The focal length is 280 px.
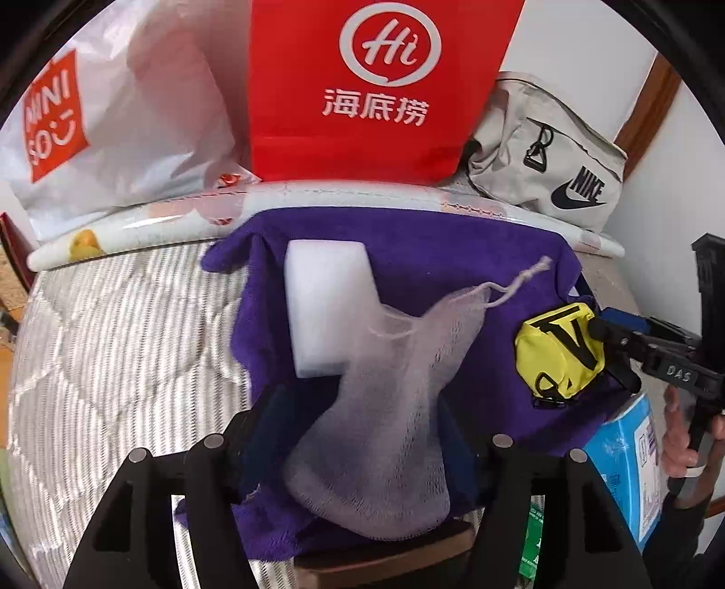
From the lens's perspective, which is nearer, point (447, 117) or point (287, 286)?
point (287, 286)

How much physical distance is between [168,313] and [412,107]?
270 millimetres

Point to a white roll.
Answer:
(181, 222)

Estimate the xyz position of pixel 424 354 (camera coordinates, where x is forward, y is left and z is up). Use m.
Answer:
(0.131, -0.032, -0.019)

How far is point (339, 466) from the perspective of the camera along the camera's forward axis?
0.11 metres

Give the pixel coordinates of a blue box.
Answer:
(630, 462)

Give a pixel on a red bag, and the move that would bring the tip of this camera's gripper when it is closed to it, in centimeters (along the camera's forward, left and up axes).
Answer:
(376,86), offset (4.9, -1.6, 23.1)

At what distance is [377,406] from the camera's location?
0.402ft

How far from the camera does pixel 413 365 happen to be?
130 mm

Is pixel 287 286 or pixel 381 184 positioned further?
pixel 381 184

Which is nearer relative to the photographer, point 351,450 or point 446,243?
point 351,450

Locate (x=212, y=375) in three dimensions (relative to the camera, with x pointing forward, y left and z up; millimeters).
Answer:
(157, 92, -38)

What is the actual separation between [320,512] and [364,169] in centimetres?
28.5

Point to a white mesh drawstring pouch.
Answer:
(390,407)

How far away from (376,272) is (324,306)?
0.07 metres

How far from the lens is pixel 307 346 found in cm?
13.8

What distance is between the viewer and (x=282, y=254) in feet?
0.56

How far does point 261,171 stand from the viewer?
0.24 meters

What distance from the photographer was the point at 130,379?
0.458 ft

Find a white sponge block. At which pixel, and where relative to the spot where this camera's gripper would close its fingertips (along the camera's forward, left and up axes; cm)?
(329, 308), offset (2.0, 1.5, 3.8)

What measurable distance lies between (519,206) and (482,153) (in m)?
0.08

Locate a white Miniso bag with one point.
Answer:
(113, 122)

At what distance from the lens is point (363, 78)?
171mm
